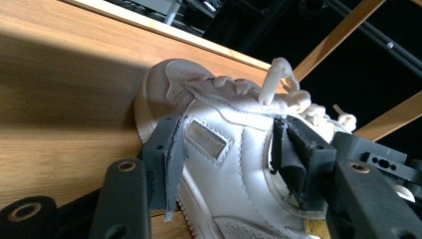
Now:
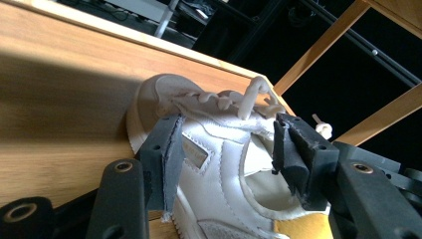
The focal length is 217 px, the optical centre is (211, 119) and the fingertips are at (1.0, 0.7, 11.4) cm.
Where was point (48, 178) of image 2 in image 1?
[49, 167]
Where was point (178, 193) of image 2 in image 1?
[190, 186]
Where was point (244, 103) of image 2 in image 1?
[266, 85]
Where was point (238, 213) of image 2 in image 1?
[261, 210]
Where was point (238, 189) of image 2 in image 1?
[262, 183]
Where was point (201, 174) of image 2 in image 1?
[218, 165]
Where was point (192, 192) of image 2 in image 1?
[207, 185]
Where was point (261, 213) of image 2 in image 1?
[290, 211]
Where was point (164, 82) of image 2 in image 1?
[175, 66]
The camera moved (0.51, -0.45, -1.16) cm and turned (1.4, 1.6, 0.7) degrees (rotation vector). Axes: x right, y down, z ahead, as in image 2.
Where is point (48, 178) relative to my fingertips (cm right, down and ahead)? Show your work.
In image 1: (49, 167)
Lens distortion: small
Without the rotation = (49, 167) rotated by (-1.4, -1.6, -0.7) degrees = (39, 176)
Parallax in x = 39 − 48 = -9 px, too small to triangulate
Depth ≈ 10.8 cm
Right of the camera = (x − centre x) × depth ÷ focal length = (48 − 211) × 10.8 ÷ 217 = -8.1 cm
Down from the camera = (y − centre y) × depth ÷ focal length = (178 − 119) × 10.8 ÷ 217 = 2.9 cm
Offset = (right, down, depth) − fingertips = (-8.1, 2.9, 10.8) − (1.0, 0.7, 11.4) = (-9.1, 2.2, -0.6) cm
If I closed now, would that point be between the fingertips? no
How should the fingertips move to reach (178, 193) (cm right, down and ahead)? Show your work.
In image 1: (190, 186)
Lens distortion: small
Without the rotation = (190, 186) rotated by (-1.4, -1.6, -0.7) degrees = (185, 192)
Parallax in x = 185 − 178 = 7 px, too small to triangulate
Depth ≈ 9.7 cm
Right of the camera = (x − centre x) × depth ÷ focal length = (178 − 211) × 9.7 ÷ 217 = -1.5 cm
Down from the camera = (y − centre y) × depth ÷ focal length = (193 − 119) × 9.7 ÷ 217 = 3.3 cm
Offset = (right, down, depth) − fingertips = (-1.5, 3.3, 9.7) − (1.0, 0.7, 11.4) = (-2.5, 2.6, -1.7) cm
If I closed now, would that point be between the fingertips? no
